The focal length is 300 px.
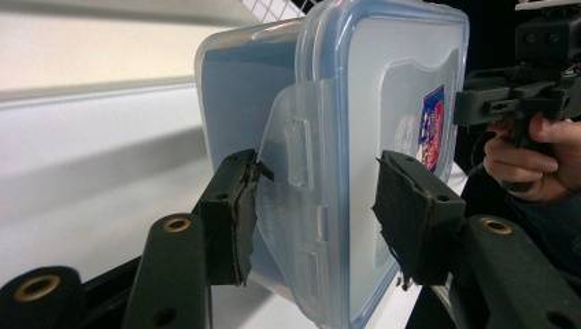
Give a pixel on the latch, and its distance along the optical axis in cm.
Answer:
[302, 150], 9.7 cm

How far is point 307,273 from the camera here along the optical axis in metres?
0.12

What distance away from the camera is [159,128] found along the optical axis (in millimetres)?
247

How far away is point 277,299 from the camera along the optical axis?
20.8 centimetres

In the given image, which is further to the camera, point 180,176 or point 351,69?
point 180,176

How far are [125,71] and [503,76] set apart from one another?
331mm

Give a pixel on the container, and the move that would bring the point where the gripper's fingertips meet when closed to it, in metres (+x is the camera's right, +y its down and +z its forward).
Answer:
[382,88], offset (0.029, -0.039, 0.010)

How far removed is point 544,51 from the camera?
0.24 m

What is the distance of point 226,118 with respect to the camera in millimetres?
138

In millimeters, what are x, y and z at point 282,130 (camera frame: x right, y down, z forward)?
(-3, -11, 101)

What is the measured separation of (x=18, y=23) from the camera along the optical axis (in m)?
0.22

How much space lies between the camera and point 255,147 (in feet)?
0.42

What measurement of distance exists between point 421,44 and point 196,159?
18.3 cm

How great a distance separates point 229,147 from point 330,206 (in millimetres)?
68

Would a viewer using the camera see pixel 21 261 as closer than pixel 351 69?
No

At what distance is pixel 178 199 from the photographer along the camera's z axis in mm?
216

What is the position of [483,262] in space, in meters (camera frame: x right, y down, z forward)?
(0.038, 0.019, 0.059)

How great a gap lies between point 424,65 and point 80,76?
9.55 inches

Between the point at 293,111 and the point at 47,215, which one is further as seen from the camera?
the point at 47,215
